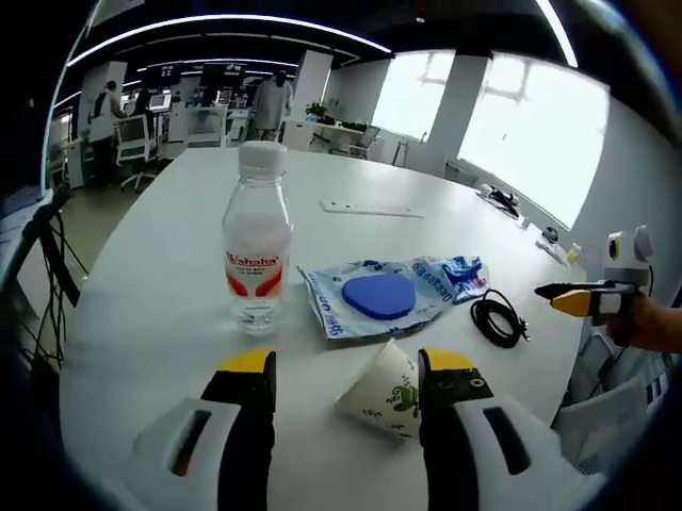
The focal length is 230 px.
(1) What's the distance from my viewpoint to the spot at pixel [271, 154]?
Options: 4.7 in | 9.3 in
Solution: 4.7 in
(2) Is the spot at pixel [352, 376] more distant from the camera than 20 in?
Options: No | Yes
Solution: No
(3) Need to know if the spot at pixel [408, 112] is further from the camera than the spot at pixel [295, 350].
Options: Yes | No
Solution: Yes
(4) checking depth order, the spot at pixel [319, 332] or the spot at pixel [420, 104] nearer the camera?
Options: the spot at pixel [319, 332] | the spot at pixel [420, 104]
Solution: the spot at pixel [319, 332]
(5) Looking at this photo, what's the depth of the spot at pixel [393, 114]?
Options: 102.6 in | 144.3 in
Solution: 144.3 in
